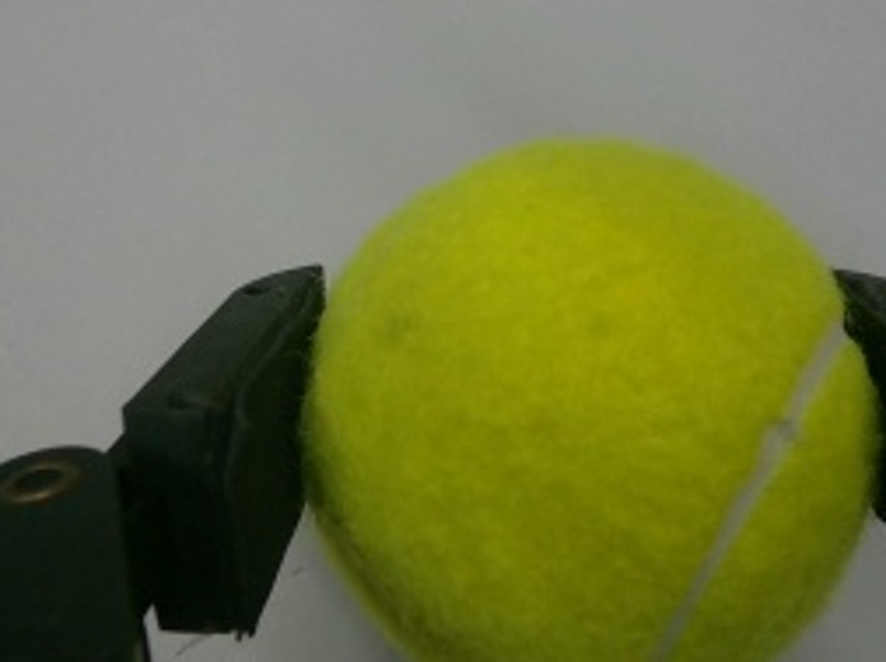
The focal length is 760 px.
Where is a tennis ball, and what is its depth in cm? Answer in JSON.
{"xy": [590, 429], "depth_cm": 6.7}
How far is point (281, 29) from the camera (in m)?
0.171
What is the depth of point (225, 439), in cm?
6.8
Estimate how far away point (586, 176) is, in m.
0.080
